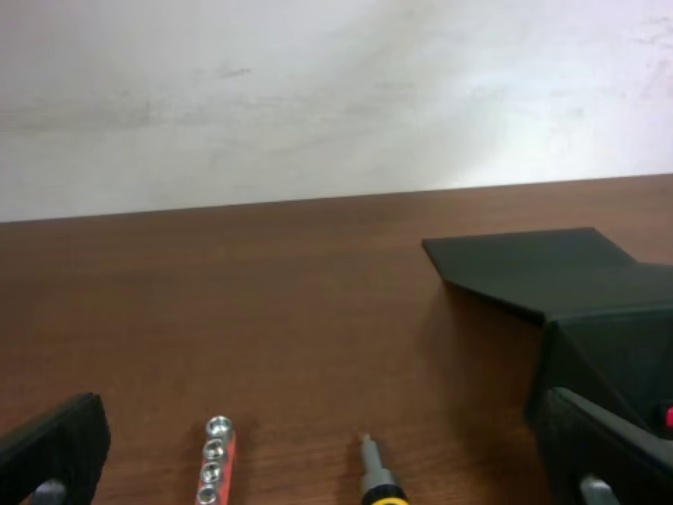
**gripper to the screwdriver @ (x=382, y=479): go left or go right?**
right

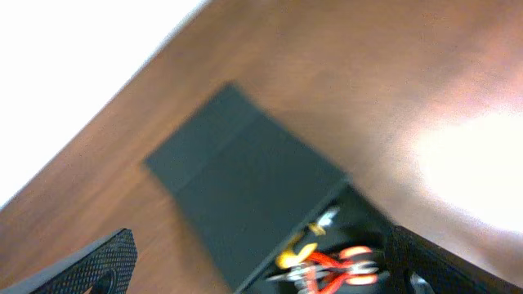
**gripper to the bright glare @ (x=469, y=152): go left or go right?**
right

